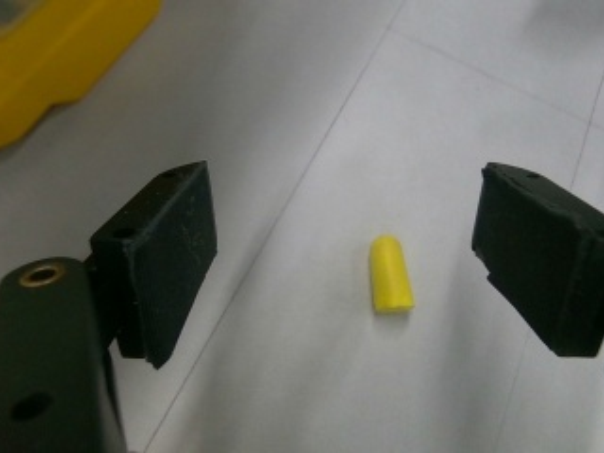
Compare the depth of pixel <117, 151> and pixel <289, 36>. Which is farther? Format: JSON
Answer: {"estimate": "pixel <289, 36>"}
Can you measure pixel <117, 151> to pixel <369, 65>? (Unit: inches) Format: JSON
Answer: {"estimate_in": 4.0}
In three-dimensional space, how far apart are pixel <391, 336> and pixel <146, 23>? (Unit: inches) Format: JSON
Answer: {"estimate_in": 5.8}
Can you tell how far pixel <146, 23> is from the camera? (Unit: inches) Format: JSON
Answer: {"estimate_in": 6.3}
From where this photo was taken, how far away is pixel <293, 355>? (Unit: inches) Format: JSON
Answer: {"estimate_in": 4.9}
